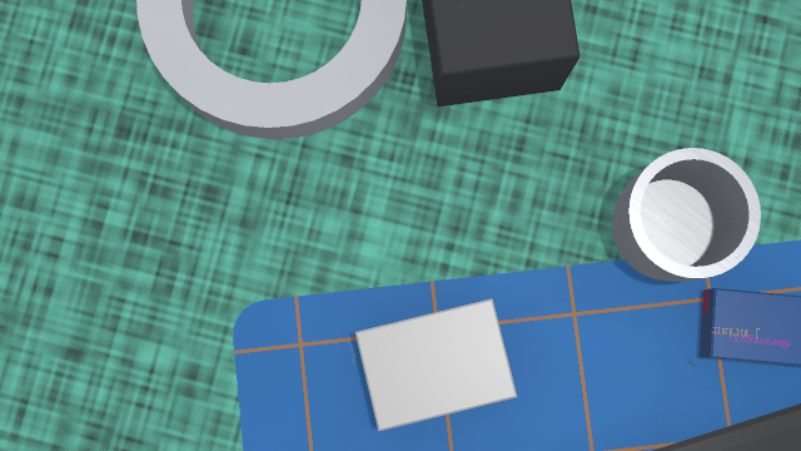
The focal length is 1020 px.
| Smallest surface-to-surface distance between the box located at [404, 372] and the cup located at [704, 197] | 5.8 cm |
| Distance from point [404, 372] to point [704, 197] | 14.9 cm |
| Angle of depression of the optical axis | 83° |
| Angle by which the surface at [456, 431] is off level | 0° |
